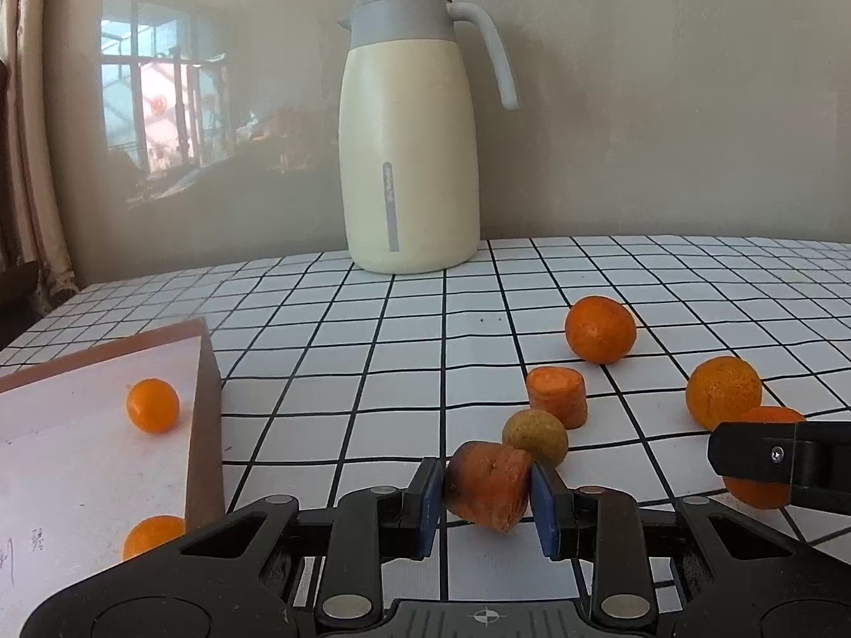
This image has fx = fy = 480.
Question: Tap the jug on its side nearest the small orange seen at x=598, y=325. Does it scoot left or right as the camera sees it?
Answer: left

Question: If a cursor moved straight across the picture from left to right, would it pass the small orange seen at x=598, y=325 before the jug?
Answer: no

Question: If this image were a map with north pointing up, which of the small orange seen at x=598, y=325 or the jug would lie further north?
Answer: the jug

